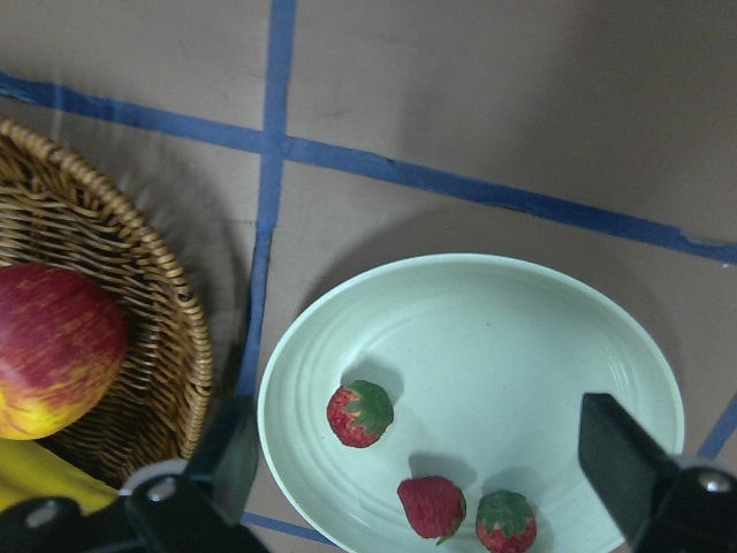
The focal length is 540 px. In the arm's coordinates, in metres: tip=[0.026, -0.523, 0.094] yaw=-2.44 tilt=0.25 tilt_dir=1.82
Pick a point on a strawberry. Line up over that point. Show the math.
Strawberry: at (359, 408)
Spot straight below the gripper: (427, 289)
Gap right in the image: about -0.031 m
Gap up in the image: about -0.058 m
Image right, in the arm's axes = (cos(yaw), sin(yaw)) = (cos(-2.44), sin(-2.44)) = (-0.764, -0.645)
Image up, in the arm's axes = (-sin(yaw), cos(yaw)) = (0.645, -0.764)
Move = gap right * image right + gap up * image up = -0.031 * (-0.764, -0.645) + (-0.058) * (0.645, -0.764) = (-0.014, 0.064) m
Goal = tip + move = (0.026, -0.523) + (-0.014, 0.064) = (0.012, -0.459) m
Length of the move = sqrt((-0.014)^2 + 0.064^2) = 0.066 m
Lined up before moving (within 0.02 m)? 0.066 >= 0.02, so no
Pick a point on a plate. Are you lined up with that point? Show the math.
Plate: at (485, 346)
Spot straight below the gripper: (427, 289)
Gap right in the image: about 0.026 m
Gap up in the image: about -0.033 m
Image right, in the arm's axes = (cos(yaw), sin(yaw)) = (cos(-2.44), sin(-2.44)) = (-0.764, -0.645)
Image up, in the arm's axes = (-sin(yaw), cos(yaw)) = (0.645, -0.764)
Move = gap right * image right + gap up * image up = 0.026 * (-0.764, -0.645) + (-0.033) * (0.645, -0.764) = (-0.041, 0.008) m
Goal = tip + move = (0.026, -0.523) + (-0.041, 0.008) = (-0.015, -0.515) m
Length of the move = sqrt((-0.041)^2 + 0.008^2) = 0.042 m
Lined up (within 0.02 m)? 0.042 >= 0.02, so no
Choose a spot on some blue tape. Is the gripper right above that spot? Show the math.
Blue tape: at (720, 429)
Spot straight below the gripper: (427, 289)
Gap right in the image: about 0.142 m
Gap up in the image: about -0.080 m
Image right, in the arm's axes = (cos(yaw), sin(yaw)) = (cos(-2.44), sin(-2.44)) = (-0.764, -0.645)
Image up, in the arm's axes = (-sin(yaw), cos(yaw)) = (0.645, -0.764)
Move = gap right * image right + gap up * image up = 0.142 * (-0.764, -0.645) + (-0.080) * (0.645, -0.764) = (-0.160, -0.030) m
Goal = tip + move = (0.026, -0.523) + (-0.160, -0.030) = (-0.134, -0.553) m
Length of the move = sqrt((-0.160)^2 + (-0.030)^2) = 0.163 m
Lined up (within 0.02 m)? 0.163 >= 0.02, so no
